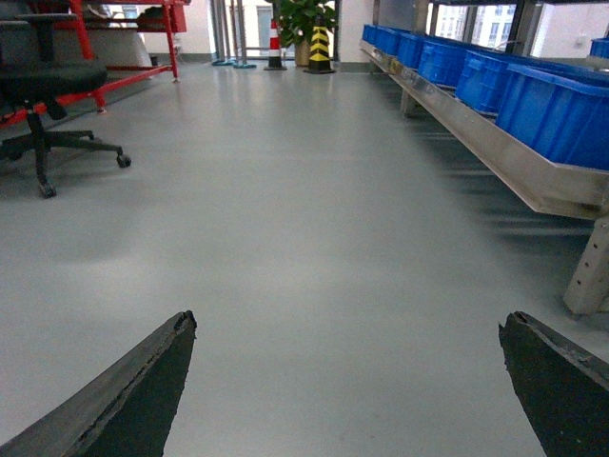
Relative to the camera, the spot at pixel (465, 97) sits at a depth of 134.5 cm.
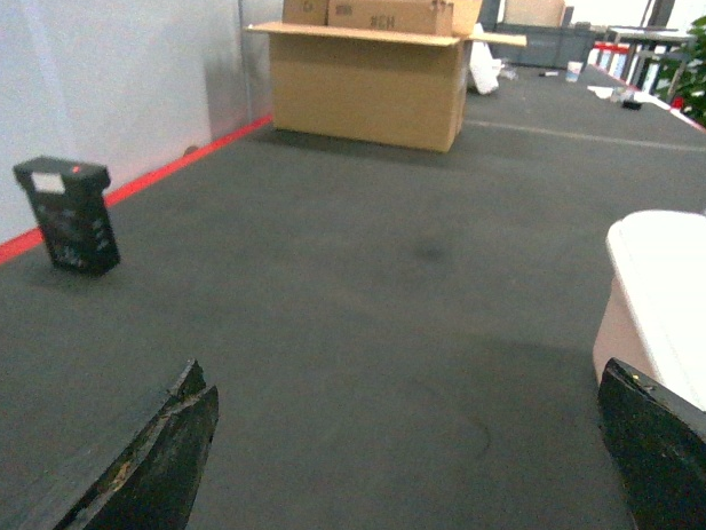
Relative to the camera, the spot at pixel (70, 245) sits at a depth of 57.1 cm.
